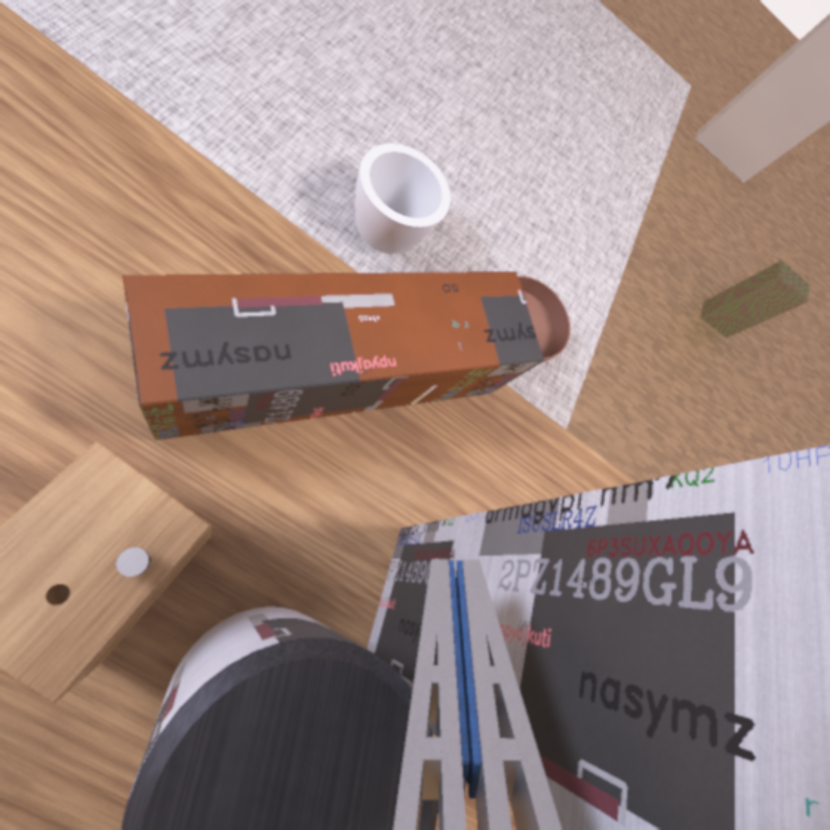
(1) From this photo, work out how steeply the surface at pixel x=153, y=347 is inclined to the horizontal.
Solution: 0°
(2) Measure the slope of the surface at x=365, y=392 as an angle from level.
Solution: 90°
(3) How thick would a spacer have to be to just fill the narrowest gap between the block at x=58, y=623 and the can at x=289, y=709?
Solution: 1in
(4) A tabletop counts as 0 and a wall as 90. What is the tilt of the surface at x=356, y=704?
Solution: 0°
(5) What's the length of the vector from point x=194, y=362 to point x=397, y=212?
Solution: 7in
